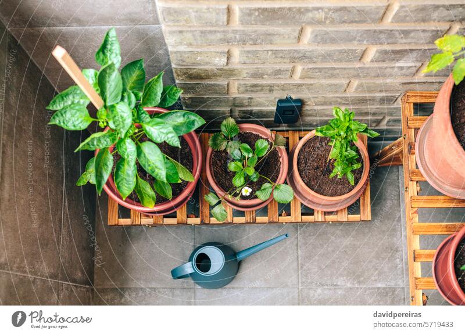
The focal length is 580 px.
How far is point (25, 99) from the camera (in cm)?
156.6
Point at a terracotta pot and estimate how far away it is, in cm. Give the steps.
Position in the image: (174, 200)
Edges: (127, 207), (201, 148)
Apparent span = √((201 - 127)² + (207 - 148)²) = 95 px
Physical span ≈ 26.8 cm
Depth = focal length · physical span / apparent span = 580 · 26.8 / 95 = 163.6 cm
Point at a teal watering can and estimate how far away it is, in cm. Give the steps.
Position in the image: (217, 262)
Edges: (173, 277), (288, 236)
Apparent span = √((288 - 173)² + (277 - 236)²) = 122 px
Physical span ≈ 37.1 cm
Depth = focal length · physical span / apparent span = 580 · 37.1 / 122 = 176.4 cm
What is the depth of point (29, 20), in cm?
147.8
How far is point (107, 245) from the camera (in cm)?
193.8
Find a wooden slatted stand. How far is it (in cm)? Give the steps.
Position in the image: (247, 214)
Edges: (108, 212), (368, 200)
Apparent span = √((368 - 108)² + (212 - 200)²) = 260 px
Physical span ≈ 79.5 cm
Depth = focal length · physical span / apparent span = 580 · 79.5 / 260 = 177.3 cm
